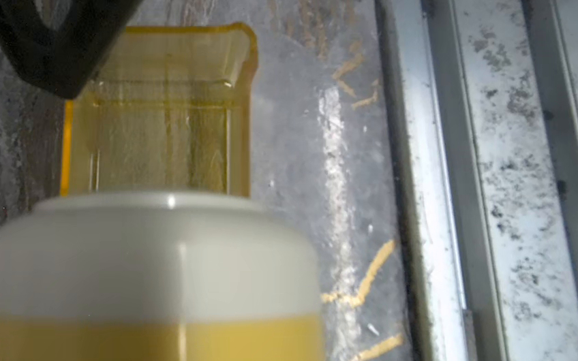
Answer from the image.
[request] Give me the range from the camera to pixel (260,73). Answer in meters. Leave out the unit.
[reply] 0.138
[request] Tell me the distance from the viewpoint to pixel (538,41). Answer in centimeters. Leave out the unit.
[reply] 15.9
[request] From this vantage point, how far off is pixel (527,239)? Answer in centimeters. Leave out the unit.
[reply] 14.5
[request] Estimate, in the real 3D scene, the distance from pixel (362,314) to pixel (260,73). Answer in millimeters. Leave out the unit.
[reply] 68
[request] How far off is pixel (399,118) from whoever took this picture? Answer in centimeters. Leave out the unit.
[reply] 14.5
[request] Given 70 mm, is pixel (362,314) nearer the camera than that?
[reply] no
